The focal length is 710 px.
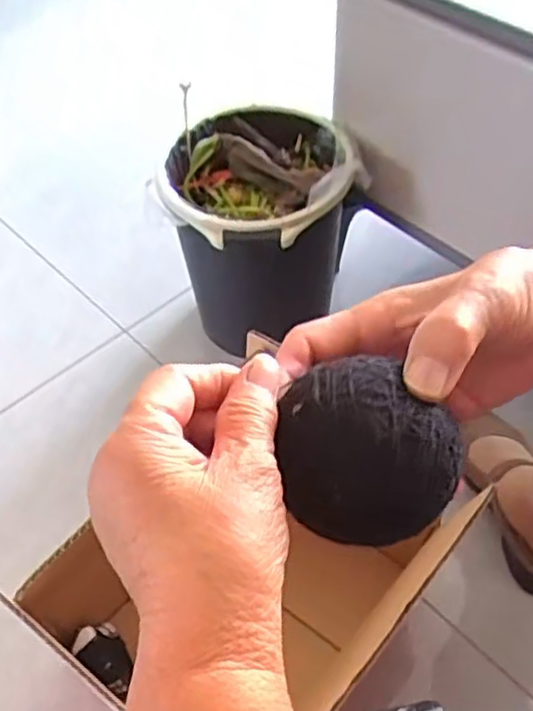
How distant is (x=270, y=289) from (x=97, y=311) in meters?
0.288

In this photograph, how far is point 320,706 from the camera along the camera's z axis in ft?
2.258

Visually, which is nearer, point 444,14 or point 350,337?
point 350,337

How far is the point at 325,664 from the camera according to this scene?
2.306 feet

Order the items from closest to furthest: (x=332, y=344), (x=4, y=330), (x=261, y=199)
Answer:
(x=332, y=344), (x=261, y=199), (x=4, y=330)

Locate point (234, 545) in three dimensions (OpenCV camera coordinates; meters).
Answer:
(-0.010, 0.062, 0.224)

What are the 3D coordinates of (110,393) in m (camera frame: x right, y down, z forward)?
(-0.215, 0.053, 0.968)

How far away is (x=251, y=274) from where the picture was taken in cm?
95.0

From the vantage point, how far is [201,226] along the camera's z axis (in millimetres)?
816

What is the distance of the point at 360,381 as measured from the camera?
0.273m

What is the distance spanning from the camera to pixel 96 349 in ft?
3.368

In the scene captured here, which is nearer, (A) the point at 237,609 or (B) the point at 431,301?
(A) the point at 237,609

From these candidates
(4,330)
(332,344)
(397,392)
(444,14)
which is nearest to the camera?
(397,392)

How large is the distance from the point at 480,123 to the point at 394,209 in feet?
0.497

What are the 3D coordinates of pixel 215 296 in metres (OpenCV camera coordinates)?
(-0.070, -0.078, 0.977)

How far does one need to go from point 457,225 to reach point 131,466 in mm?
771

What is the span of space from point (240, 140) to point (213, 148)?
37 millimetres

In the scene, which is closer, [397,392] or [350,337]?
[397,392]

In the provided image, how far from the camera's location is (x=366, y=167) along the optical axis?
2.877 feet

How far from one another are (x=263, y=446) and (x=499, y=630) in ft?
2.085

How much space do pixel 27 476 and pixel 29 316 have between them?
32.5cm

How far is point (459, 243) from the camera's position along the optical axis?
95.4 centimetres

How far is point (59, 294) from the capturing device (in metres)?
1.124
